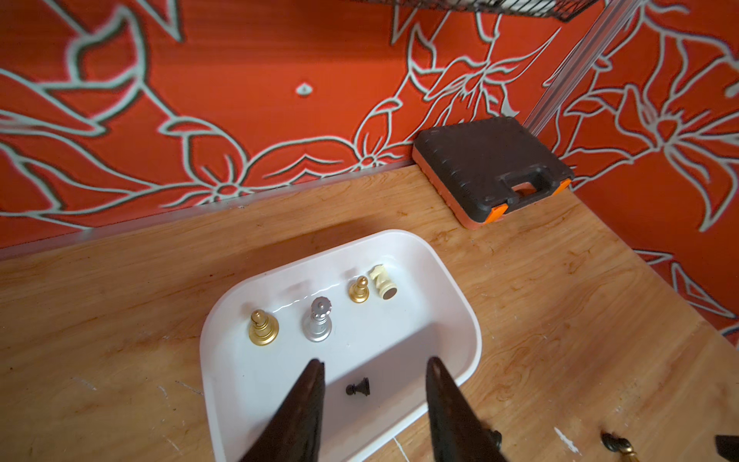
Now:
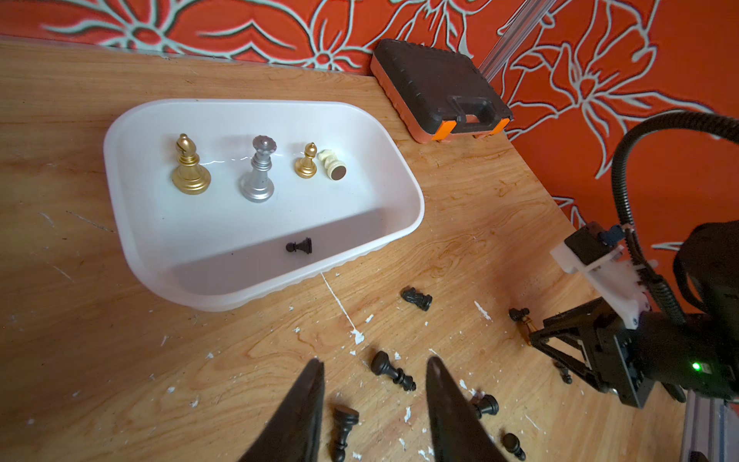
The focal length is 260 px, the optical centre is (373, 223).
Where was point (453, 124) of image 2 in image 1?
[504, 207]
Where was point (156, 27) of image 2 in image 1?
[233, 182]
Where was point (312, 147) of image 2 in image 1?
[363, 280]
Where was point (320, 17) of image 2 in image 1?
[362, 133]
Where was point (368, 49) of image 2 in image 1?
[409, 140]
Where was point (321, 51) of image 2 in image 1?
[365, 156]
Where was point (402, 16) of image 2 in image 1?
[438, 107]
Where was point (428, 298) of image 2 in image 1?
[498, 435]
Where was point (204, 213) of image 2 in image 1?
[275, 363]
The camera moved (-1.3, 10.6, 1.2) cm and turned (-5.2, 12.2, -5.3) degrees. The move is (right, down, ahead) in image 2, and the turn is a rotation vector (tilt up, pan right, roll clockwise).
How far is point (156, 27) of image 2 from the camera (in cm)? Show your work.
Same point in image 1: (233, 182)
Lens distortion: small, but non-square pixels can throw off triangulation
Estimated depth ~ 30.2 cm
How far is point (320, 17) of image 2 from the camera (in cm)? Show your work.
Same point in image 1: (362, 133)
Lens distortion: small, but non-square pixels can throw off triangulation
Estimated depth ~ 38.6 cm
